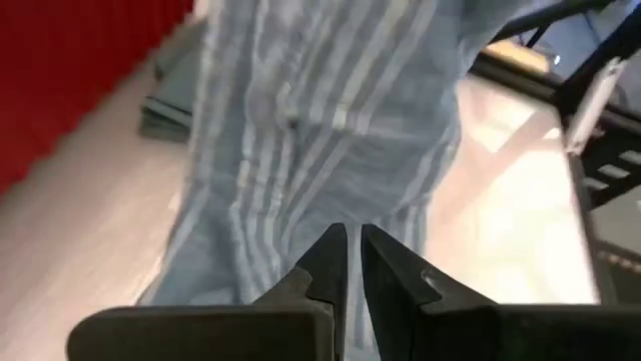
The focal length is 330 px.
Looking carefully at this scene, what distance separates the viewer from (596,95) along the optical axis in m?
0.495

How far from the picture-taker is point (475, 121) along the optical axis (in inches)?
19.26

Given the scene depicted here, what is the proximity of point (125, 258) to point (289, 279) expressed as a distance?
25.6 centimetres

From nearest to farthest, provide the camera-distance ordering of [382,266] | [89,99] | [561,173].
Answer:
[382,266] < [89,99] < [561,173]

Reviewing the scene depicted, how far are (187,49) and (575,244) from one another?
524 millimetres

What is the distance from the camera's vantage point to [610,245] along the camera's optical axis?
61.50 inches

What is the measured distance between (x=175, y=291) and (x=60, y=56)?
0.744ft

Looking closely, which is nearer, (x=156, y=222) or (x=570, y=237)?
(x=156, y=222)

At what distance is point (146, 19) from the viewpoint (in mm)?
377

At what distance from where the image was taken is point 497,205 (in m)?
0.403

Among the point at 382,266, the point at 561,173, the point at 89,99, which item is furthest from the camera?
the point at 561,173

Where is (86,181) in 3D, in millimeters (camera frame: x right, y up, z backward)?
(-219, 3, -297)

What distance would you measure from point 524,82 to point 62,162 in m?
0.672

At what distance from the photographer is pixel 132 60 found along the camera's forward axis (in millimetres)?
375

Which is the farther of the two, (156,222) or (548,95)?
(548,95)

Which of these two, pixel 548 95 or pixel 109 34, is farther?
pixel 548 95

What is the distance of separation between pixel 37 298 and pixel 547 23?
0.671 metres

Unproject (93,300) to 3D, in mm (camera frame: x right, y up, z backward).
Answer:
(-175, -89, -244)

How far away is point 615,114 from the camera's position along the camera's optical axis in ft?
1.804

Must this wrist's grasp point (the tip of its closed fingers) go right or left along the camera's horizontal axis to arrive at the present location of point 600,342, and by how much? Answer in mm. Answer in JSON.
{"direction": "right", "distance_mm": 20}

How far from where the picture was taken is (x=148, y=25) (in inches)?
15.14

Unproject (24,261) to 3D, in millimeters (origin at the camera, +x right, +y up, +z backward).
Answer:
(-232, -60, -249)

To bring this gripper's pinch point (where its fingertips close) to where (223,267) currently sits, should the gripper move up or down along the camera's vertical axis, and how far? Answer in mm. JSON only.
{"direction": "down", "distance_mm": 41}

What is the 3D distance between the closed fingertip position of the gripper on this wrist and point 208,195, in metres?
0.161

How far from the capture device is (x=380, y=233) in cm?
9.7

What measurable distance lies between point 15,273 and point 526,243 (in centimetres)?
49.1

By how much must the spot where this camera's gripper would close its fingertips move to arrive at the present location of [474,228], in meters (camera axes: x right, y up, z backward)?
(0.165, -0.032, -0.264)
